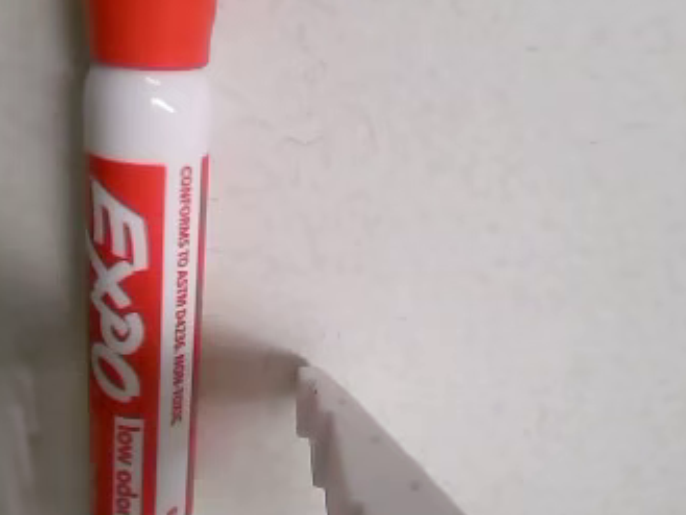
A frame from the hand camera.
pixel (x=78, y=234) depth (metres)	0.11
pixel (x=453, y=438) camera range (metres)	0.13
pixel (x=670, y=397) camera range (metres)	0.14
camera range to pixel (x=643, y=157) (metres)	0.12
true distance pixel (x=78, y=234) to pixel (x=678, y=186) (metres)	0.09
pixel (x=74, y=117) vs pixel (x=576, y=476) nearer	pixel (x=74, y=117)
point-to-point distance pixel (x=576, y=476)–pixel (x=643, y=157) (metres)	0.06
